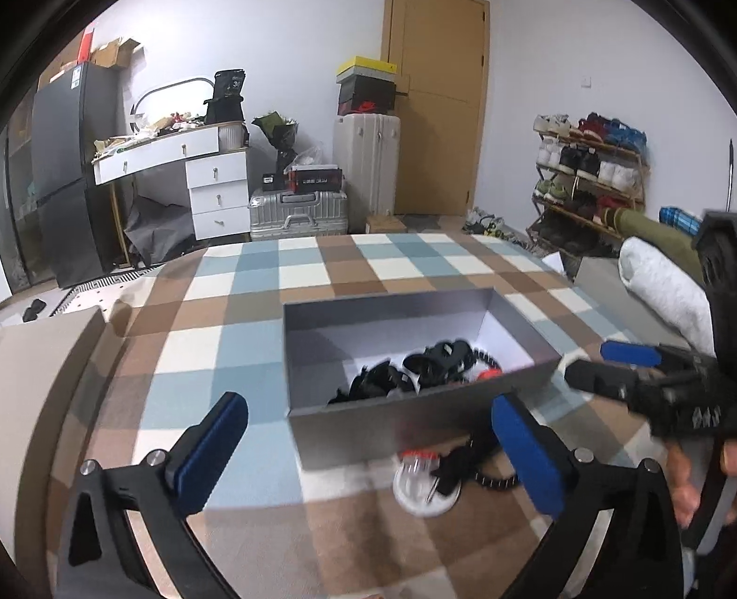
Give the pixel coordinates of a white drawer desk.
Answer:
[214, 191]

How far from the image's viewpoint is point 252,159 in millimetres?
1543

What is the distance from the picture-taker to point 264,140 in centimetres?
156.5

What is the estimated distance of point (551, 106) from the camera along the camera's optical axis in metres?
1.27

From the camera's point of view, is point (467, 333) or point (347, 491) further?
point (467, 333)

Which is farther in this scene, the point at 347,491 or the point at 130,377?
the point at 130,377

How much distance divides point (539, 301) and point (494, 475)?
0.29m

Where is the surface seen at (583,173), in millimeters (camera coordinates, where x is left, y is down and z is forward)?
(-1024, -622, 1001)

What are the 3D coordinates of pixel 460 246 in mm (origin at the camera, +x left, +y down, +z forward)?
(-169, -99, 509)

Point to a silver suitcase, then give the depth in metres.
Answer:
(299, 215), 1.288 metres

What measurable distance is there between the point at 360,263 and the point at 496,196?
80.37 inches

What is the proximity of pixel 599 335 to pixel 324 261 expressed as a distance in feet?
1.33

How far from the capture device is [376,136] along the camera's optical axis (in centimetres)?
136.4

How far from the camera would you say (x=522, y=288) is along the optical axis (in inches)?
15.24

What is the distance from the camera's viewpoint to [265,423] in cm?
18.2

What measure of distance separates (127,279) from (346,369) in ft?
5.54

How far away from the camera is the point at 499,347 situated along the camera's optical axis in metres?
0.23

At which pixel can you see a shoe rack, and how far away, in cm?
[589, 182], 100.5 cm

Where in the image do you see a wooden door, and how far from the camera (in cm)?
[439,102], 177.0 cm

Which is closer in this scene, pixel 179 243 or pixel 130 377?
pixel 130 377

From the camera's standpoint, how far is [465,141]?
1.99 metres

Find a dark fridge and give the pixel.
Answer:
(64, 182)
